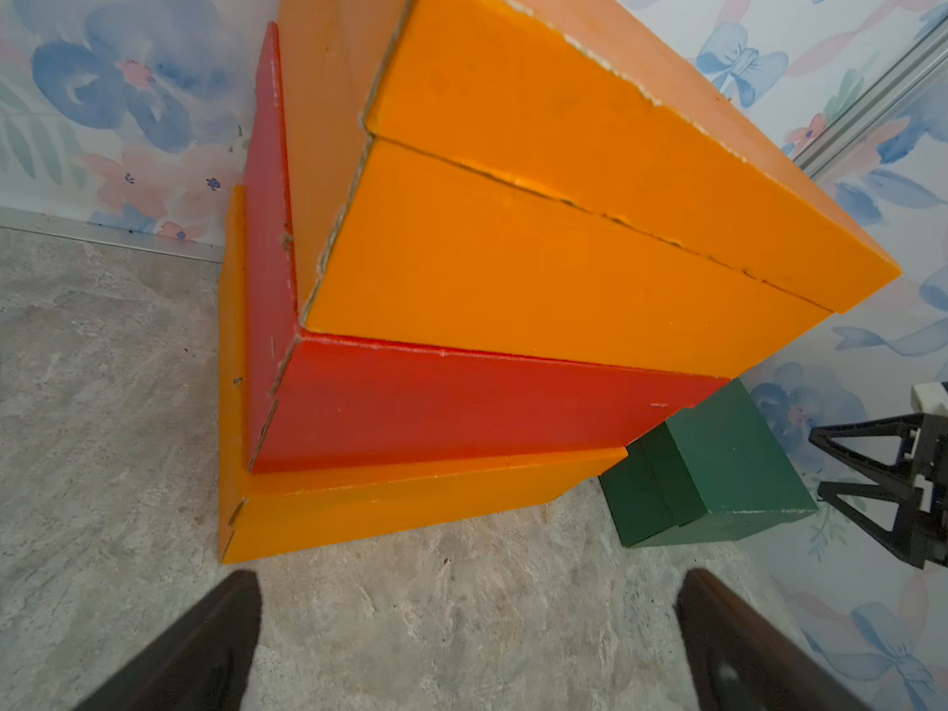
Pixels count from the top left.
(1) Gust hitting the green shoebox located at (706, 483) on its outward-facing side: would it move right or left in the photo?
A) right
B) left
Solution: B)
(2) If the green shoebox located at (706, 483) gets towed away from the middle of the image, which side goes first, left or right?
A) right
B) left
Solution: A)
